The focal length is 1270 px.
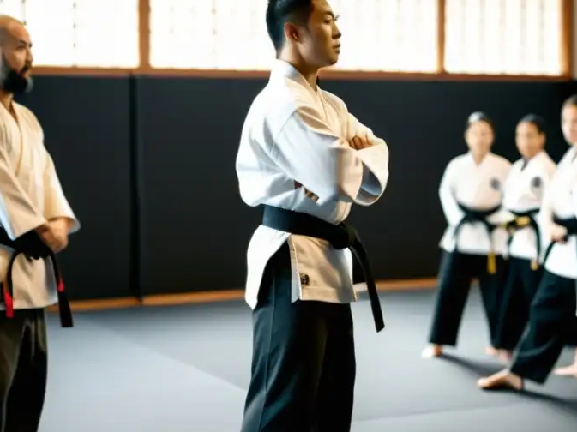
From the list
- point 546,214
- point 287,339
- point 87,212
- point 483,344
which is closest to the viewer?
point 287,339

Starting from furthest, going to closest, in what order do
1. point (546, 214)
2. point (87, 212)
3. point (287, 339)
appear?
point (87, 212)
point (546, 214)
point (287, 339)

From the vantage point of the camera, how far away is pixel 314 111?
3053 millimetres

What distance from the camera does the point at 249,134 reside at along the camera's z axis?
314cm

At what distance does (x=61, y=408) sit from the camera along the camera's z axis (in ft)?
16.3

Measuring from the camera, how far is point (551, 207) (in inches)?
208

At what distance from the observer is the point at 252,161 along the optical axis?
3.15 meters

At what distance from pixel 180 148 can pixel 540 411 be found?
12.2 ft

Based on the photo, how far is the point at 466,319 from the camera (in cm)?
720

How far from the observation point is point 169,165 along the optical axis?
26.2 ft

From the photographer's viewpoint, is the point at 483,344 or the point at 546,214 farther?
the point at 483,344

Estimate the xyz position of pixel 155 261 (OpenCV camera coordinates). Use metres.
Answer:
(-0.83, 0.28, 7.94)

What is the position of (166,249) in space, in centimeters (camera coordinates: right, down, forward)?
(-76, 21, 797)

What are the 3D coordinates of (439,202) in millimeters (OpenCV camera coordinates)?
(1042, -92, 8724)

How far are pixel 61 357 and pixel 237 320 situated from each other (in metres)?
1.42

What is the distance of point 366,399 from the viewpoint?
5.11 meters

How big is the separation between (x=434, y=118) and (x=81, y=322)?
2.99 m

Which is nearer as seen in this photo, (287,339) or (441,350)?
(287,339)

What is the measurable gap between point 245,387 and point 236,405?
365 millimetres

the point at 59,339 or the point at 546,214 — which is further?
the point at 59,339

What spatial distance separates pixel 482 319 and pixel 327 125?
170 inches

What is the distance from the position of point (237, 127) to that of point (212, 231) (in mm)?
687

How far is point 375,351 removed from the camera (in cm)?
618
